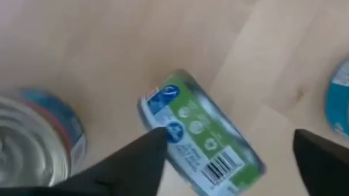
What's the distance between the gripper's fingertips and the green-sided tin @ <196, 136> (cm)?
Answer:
1.7 cm
